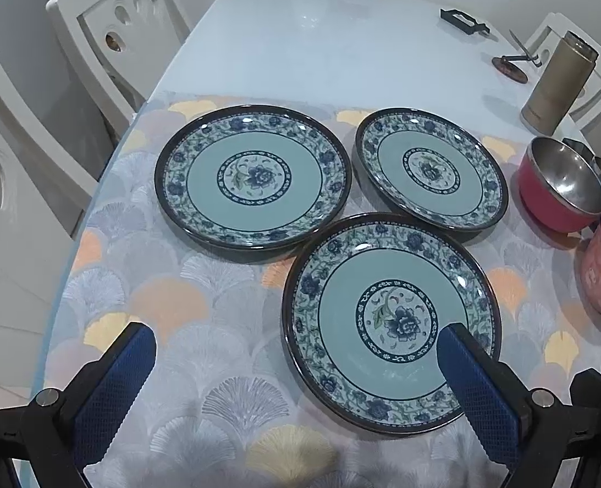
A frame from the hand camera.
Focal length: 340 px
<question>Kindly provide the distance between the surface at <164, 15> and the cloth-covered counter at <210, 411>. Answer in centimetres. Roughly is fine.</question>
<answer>About 70 cm</answer>
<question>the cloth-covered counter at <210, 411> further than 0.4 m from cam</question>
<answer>No</answer>
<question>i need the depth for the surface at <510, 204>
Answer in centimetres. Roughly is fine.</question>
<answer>About 33 cm</answer>
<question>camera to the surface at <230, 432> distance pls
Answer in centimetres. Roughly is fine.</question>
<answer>About 19 cm</answer>
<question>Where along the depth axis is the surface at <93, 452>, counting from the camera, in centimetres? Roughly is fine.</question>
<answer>About 6 cm</answer>
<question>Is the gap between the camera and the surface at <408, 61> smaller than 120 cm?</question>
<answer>Yes</answer>
